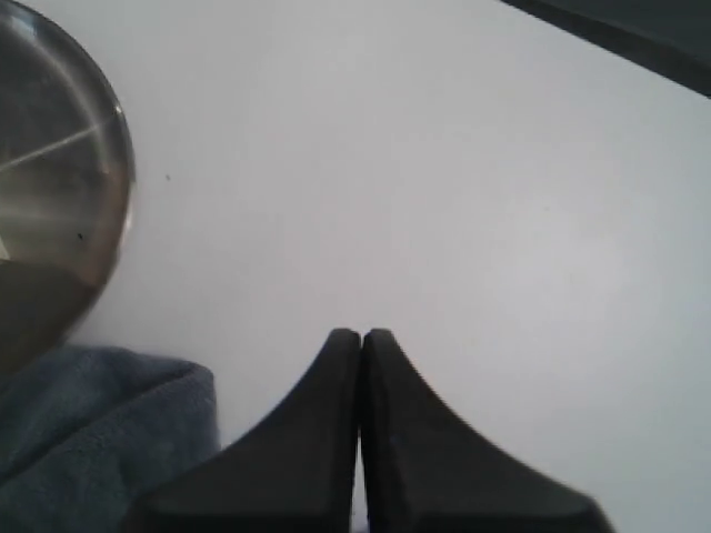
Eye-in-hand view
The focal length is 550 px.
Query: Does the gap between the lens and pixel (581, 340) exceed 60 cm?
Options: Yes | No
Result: No
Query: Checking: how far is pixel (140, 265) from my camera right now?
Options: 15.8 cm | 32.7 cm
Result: 32.7 cm
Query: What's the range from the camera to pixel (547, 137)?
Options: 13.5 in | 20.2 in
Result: 13.5 in
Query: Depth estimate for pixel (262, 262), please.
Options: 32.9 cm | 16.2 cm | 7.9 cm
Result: 32.9 cm
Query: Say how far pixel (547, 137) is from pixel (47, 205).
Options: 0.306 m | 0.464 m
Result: 0.306 m
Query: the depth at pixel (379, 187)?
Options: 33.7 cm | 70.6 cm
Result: 33.7 cm
